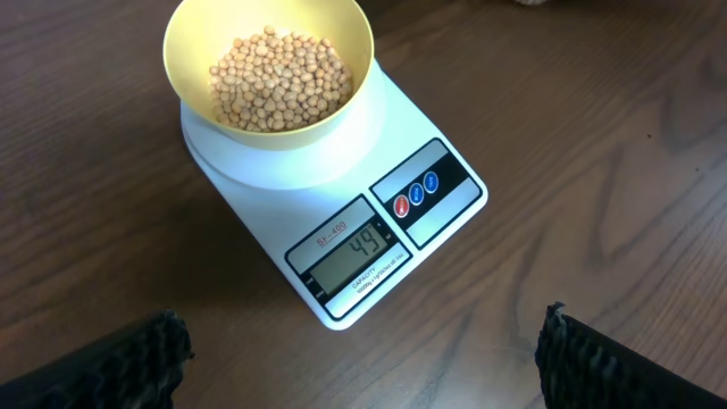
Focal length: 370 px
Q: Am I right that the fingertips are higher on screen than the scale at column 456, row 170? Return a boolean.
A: false
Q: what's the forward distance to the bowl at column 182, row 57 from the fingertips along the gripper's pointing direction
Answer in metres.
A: approx. 0.158 metres
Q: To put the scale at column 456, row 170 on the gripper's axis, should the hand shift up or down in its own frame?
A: down
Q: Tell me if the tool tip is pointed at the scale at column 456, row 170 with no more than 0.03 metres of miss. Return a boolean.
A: false
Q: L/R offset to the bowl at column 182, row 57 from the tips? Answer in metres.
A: left by 0.107 metres
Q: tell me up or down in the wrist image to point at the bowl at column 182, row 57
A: up
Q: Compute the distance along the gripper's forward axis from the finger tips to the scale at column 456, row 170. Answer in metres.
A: approx. 0.184 metres
